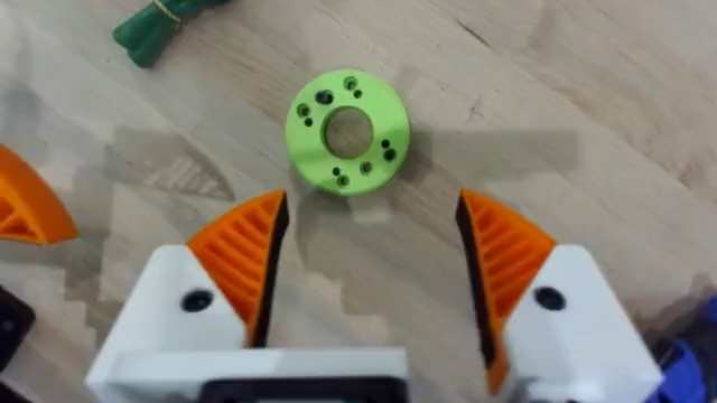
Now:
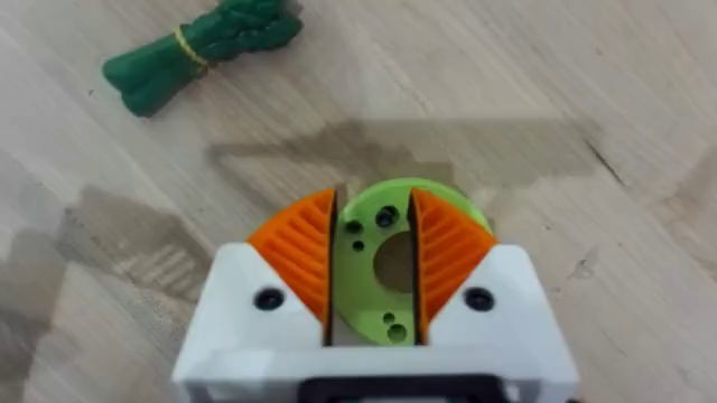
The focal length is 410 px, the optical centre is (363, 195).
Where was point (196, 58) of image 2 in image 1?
[172, 16]
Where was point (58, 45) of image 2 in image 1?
[80, 32]
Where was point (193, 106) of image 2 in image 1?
[178, 55]
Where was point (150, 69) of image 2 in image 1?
[144, 29]
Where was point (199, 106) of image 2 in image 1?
[182, 54]
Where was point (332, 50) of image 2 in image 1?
out of view
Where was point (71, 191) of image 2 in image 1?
[107, 133]
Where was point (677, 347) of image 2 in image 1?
[557, 157]
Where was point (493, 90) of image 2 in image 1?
out of view
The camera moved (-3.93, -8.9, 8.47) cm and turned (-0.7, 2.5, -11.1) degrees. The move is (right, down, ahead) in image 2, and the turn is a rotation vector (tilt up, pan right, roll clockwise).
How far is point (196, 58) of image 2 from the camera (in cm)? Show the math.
In image 1: (172, 16)
Lens distortion: small
With the camera's turn undone = (172, 16) rotated by (0.7, -2.5, 11.1) degrees = (189, -30)
Shift in y = -30 - 58 = -88 px
Pixels from centre = -30 - 195 = -225 px
Depth = (focal length × move down - pixels from centre × move ahead) / shift = (410 × (-8.9) - (-225) × 8.47) / (-88) = (-3649 - (-1905.75)) / (-88) = -1743.25 / (-88) = 19.8 cm
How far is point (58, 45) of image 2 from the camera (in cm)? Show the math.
In image 1: (80, 32)
Lens distortion: small
With the camera's turn undone = (80, 32) rotated by (0.7, -2.5, 11.1) degrees = (90, -34)
Shift in y = -34 - 45 = -79 px
Pixels from centre = -34 - 195 = -229 px
Depth = (focal length × move down - pixels from centre × move ahead) / shift = (410 × (-8.9) - (-229) × 8.47) / (-79) = (-3649 - (-1939.63)) / (-79) = -1709.37 / (-79) = 21.6 cm
